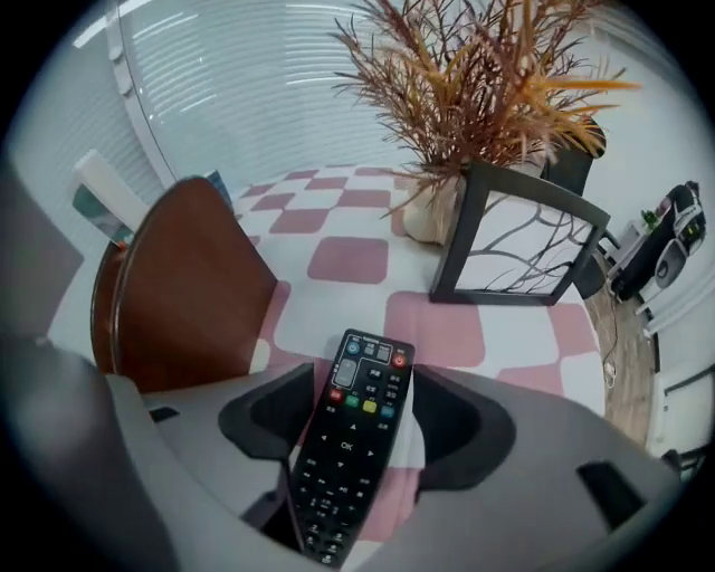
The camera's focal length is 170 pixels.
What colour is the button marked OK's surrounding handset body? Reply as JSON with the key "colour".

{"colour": "black"}

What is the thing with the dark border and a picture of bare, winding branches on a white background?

A picture frame

Point (426, 253) and point (240, 247): which is further from the camera?

point (426, 253)

Given point (448, 342) and the remote control at (360, 384), return the one farther from the camera.

Probably point (448, 342).

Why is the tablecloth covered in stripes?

It isn't striped; it has a checkered pattern.

